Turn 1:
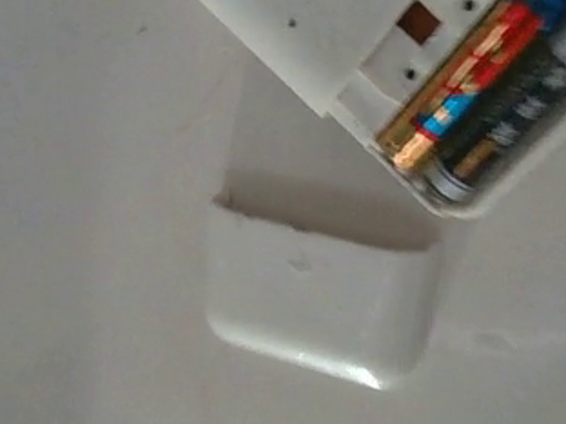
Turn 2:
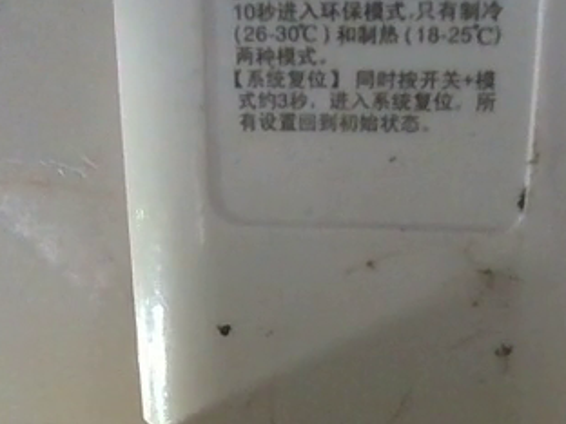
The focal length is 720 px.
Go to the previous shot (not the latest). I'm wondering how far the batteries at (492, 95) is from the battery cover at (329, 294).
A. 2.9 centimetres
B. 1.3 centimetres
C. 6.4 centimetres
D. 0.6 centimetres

C

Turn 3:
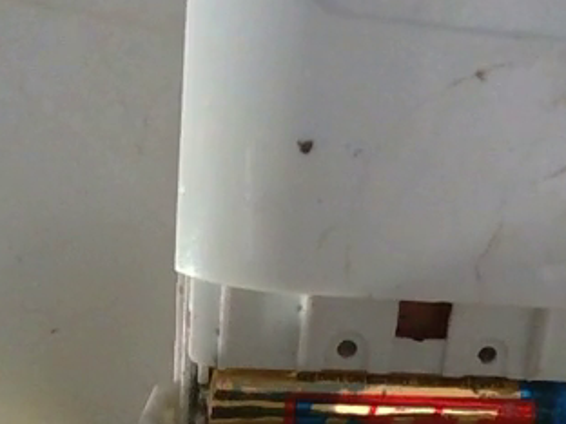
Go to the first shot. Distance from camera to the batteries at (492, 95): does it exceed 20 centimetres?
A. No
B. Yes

A

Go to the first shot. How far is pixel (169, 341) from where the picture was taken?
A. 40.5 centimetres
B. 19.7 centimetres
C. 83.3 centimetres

B

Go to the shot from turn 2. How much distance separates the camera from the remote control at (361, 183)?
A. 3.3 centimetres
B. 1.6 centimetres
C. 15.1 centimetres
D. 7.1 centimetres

D

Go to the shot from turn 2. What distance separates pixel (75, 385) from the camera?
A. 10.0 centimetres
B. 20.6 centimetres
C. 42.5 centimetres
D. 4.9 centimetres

A

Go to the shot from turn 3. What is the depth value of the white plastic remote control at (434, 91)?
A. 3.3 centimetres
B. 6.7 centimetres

B

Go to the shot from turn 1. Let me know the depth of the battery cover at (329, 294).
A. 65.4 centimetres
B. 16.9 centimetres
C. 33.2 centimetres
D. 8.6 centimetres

B

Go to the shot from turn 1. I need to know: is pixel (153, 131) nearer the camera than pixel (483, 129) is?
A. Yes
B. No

B

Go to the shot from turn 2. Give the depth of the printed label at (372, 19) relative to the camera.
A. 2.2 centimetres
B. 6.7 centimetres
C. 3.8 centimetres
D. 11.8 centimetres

B

